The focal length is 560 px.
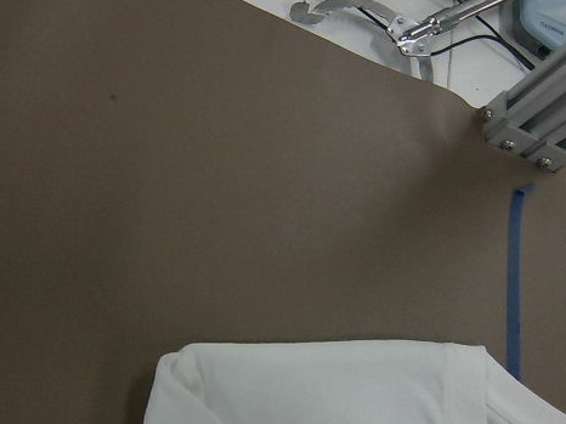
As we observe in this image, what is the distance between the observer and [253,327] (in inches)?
11.59

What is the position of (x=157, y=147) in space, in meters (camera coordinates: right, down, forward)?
(-0.071, -0.036, 0.319)

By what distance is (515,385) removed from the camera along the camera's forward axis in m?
0.343

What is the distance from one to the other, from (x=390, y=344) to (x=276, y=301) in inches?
2.81

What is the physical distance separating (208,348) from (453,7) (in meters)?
0.487

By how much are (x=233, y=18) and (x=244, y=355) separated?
22.6cm

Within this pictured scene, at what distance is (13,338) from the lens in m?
0.247

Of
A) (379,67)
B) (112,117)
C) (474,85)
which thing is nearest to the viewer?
(112,117)

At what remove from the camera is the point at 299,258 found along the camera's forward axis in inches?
12.75

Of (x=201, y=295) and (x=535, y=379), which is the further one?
(x=535, y=379)

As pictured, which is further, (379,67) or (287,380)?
(379,67)

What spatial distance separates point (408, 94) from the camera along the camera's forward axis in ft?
1.371

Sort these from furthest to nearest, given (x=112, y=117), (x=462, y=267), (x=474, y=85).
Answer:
(x=474, y=85), (x=462, y=267), (x=112, y=117)

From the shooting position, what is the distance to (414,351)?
1.067 feet

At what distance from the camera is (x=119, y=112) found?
0.320 m

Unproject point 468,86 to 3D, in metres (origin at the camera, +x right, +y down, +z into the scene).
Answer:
(0.196, -0.132, 0.616)

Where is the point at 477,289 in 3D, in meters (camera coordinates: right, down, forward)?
(0.124, 0.050, 0.364)

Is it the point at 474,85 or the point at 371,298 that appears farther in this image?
the point at 474,85

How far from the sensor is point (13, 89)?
0.986 feet

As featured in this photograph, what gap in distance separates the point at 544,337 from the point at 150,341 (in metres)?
0.254

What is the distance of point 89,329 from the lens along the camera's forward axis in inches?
10.30

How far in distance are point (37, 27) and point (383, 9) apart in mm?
377

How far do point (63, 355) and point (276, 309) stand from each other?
111 mm
